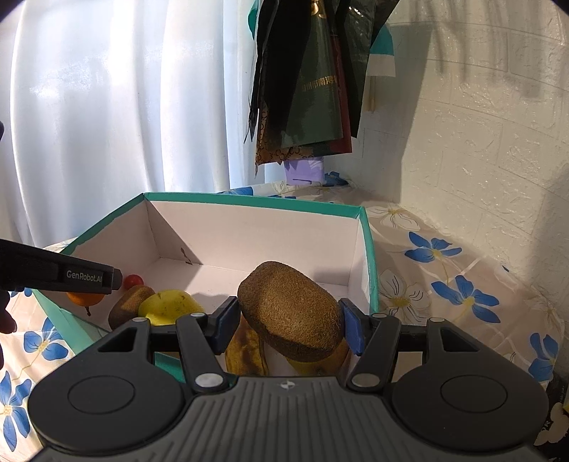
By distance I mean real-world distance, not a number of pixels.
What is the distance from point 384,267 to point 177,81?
19.99 inches

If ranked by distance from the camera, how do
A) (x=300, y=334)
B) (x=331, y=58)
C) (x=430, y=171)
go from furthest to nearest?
(x=430, y=171), (x=331, y=58), (x=300, y=334)

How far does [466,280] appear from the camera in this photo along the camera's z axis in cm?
31.5

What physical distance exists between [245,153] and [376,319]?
559 millimetres

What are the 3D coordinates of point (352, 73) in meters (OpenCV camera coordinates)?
(0.090, -0.233, 0.312)

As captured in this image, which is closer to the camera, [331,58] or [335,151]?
[331,58]

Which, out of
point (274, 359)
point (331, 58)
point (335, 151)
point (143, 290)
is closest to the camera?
point (274, 359)

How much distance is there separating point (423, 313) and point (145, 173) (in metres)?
0.565

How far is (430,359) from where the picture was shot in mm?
61

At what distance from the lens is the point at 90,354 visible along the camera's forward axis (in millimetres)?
55

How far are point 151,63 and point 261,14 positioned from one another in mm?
287

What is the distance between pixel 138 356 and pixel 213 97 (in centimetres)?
54.0

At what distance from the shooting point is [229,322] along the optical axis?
0.108 meters

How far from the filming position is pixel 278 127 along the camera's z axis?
1.243ft

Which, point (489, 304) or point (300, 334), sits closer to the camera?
point (300, 334)

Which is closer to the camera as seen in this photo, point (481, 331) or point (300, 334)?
point (300, 334)

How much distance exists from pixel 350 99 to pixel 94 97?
0.475 meters

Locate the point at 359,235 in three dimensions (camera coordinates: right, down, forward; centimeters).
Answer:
(7.3, -0.4, 26.6)

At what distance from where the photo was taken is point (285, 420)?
44 mm

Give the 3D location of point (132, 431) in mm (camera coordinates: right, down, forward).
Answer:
(-30, 37, 34)

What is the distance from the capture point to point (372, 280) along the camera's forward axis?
17.3cm

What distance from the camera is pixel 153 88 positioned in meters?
0.420

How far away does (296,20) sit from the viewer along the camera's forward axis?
257 mm
